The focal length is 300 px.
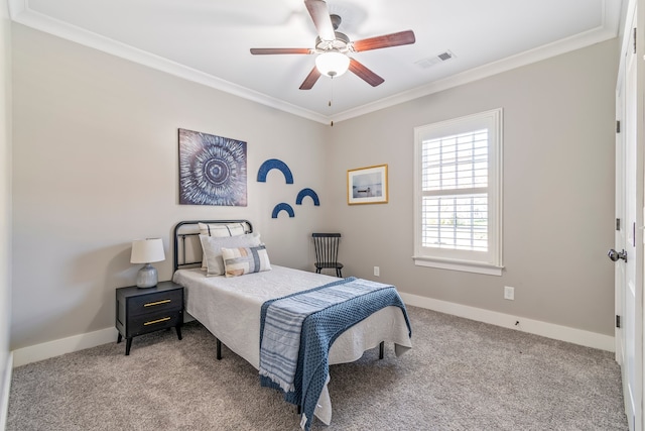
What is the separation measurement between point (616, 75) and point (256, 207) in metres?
3.73

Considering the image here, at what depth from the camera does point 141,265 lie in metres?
2.90

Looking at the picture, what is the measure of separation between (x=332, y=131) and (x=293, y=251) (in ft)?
6.55

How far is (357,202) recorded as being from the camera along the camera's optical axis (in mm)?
4410

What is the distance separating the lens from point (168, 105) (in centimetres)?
311

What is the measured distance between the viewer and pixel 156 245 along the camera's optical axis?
8.88 feet

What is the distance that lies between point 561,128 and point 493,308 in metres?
1.87

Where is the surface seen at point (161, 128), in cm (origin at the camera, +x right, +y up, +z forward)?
(-164, 88, 305)

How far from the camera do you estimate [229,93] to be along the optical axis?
11.8 feet

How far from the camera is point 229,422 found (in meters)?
1.71

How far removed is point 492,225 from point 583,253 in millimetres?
756

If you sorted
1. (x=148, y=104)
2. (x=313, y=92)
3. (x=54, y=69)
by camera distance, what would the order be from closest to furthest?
(x=54, y=69) → (x=148, y=104) → (x=313, y=92)

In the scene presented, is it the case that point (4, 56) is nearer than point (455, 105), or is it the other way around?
point (4, 56)

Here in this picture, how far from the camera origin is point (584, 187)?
8.65 feet

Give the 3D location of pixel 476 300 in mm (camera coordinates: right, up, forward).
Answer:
(1689, -930, 3295)

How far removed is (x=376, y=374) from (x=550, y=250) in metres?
2.05

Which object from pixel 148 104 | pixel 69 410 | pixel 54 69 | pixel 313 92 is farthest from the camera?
pixel 313 92

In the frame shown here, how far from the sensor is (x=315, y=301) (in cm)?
202

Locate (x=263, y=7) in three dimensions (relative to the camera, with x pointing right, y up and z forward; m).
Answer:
(-0.44, 1.56, 2.25)

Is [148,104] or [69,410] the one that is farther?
[148,104]

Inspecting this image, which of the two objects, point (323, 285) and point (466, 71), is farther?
point (466, 71)

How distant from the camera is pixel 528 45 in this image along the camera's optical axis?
9.06 ft

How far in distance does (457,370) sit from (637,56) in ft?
6.88
